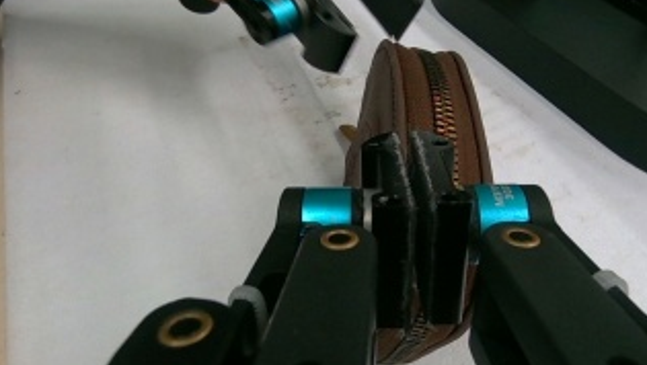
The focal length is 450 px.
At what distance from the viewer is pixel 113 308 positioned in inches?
7.12

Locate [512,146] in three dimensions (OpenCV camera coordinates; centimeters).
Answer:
(10.2, -1.9, 23.2)

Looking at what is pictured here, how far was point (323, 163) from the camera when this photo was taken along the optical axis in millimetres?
228

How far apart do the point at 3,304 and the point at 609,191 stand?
0.890 feet

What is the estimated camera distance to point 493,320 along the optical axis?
0.075 metres

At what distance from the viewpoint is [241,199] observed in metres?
0.215

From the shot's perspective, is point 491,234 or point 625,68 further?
point 625,68

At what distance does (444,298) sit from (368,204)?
25 millimetres

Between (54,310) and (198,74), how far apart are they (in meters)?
0.155

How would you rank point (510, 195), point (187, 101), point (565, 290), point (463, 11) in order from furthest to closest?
point (463, 11), point (187, 101), point (510, 195), point (565, 290)

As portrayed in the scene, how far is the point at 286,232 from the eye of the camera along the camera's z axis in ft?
0.291

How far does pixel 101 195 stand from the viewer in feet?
0.721

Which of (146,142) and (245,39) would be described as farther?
(245,39)

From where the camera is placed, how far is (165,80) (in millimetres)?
279

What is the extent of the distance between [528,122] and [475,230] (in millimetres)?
186

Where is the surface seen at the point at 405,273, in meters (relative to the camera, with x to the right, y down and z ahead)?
(0.017, 0.019, 0.089)

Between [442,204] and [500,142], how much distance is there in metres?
0.170

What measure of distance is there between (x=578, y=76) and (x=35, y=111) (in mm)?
300

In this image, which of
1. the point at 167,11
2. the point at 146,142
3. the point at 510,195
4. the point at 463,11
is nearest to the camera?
the point at 510,195

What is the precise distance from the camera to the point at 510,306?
65 mm

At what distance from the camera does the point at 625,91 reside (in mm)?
259

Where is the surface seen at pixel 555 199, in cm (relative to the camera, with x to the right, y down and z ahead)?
(11.3, 0.8, 20.7)

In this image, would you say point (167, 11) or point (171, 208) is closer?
point (171, 208)
